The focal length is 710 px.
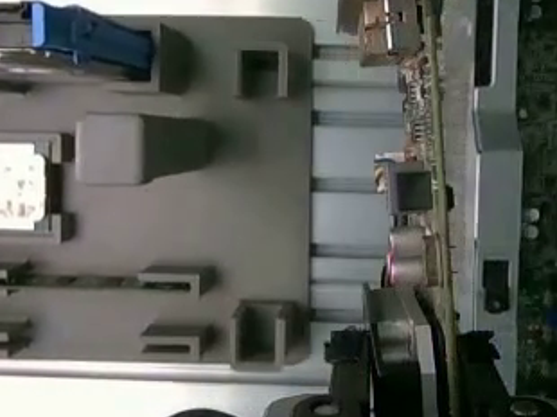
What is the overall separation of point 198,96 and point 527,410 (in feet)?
1.133

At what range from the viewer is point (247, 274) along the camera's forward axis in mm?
437

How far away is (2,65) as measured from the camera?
309 mm

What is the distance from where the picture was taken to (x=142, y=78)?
1.287 ft

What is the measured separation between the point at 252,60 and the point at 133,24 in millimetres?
68

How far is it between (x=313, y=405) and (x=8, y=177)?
0.357 m

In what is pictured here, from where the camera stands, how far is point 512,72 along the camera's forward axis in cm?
26.0

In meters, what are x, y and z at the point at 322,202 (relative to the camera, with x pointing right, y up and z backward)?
(0.027, 0.004, -0.431)

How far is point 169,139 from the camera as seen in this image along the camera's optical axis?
1.118 ft

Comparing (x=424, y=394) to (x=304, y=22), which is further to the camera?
(x=304, y=22)

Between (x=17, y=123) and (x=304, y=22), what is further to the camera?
(x=17, y=123)

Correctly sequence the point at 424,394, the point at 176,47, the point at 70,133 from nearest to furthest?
1. the point at 424,394
2. the point at 176,47
3. the point at 70,133

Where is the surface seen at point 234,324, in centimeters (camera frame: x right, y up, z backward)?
(-2.3, -6.3, -40.0)

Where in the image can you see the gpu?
(430,157)

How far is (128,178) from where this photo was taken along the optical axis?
29.4 cm

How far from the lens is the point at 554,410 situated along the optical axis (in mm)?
111

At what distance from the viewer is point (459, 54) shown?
268 millimetres

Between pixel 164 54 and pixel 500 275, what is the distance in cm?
23.0
